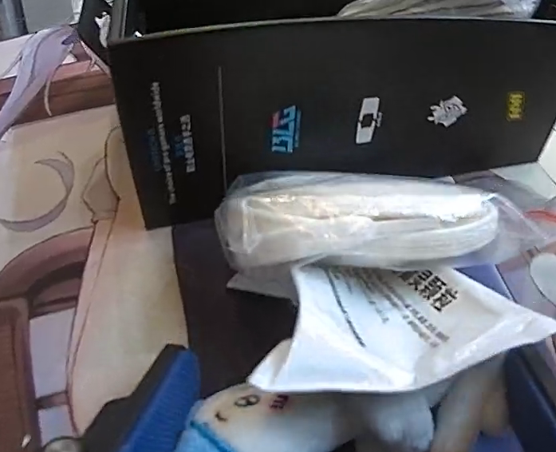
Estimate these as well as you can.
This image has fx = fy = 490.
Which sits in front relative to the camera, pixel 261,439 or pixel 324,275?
Pixel 261,439.

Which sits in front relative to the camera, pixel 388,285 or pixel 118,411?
Pixel 118,411.

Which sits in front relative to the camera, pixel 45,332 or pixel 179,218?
Pixel 45,332.

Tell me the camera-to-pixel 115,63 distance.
12.3 centimetres.

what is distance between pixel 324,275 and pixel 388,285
1.7 centimetres.

